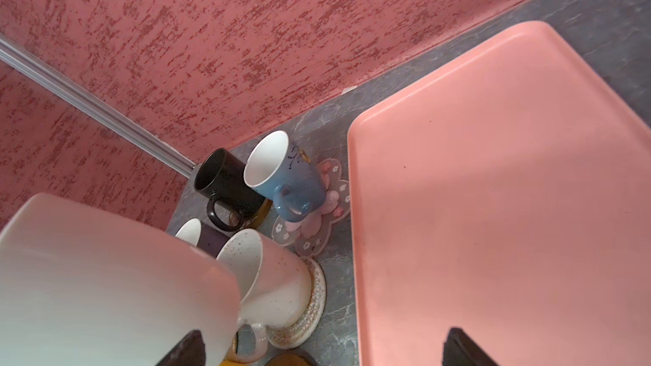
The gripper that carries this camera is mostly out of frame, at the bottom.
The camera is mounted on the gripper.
Q1. How long is a straight line from the fingertips to the beige woven coaster seen at <310, 312>? Roughly is fine. Tell me briefly.
A1. About 0.27 m from the beige woven coaster seen at <310, 312>.

Q2. Which is nearer to the fingertips of the gripper, the speckled white cup seen at <269, 285> or the pink flower coaster seen at <314, 219>? Tell me briefly.
A2. The speckled white cup sits closer.

